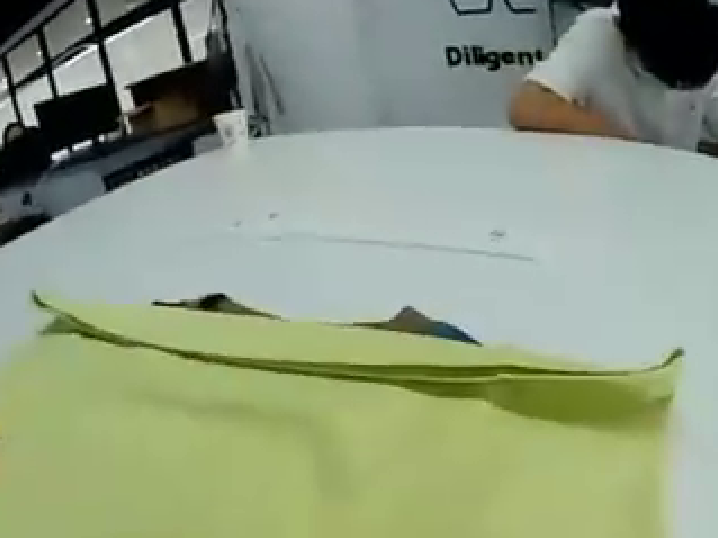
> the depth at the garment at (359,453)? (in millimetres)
155 mm
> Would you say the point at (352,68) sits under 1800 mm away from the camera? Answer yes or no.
No
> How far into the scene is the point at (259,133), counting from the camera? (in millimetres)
2501 mm
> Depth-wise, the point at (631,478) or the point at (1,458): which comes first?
The point at (631,478)
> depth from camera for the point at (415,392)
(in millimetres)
183 mm
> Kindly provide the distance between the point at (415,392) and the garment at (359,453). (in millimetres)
38 mm
